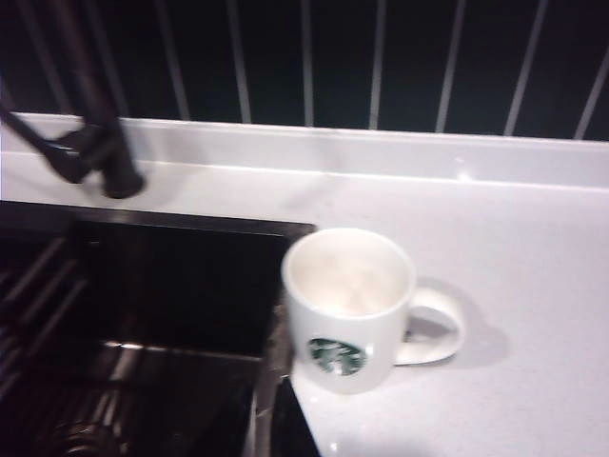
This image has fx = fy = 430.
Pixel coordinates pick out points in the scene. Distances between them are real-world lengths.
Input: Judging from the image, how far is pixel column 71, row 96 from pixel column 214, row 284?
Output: about 11.6 inches
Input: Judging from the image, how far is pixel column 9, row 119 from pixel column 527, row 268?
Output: about 19.8 inches
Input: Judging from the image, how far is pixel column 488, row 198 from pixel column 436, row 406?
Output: about 11.0 inches
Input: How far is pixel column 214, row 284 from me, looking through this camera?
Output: about 19.5 inches
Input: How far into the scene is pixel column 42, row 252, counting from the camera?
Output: about 17.3 inches
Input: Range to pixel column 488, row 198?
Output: about 19.9 inches
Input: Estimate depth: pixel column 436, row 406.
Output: about 12.2 inches
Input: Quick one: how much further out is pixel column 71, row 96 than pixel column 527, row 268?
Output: about 4.8 inches
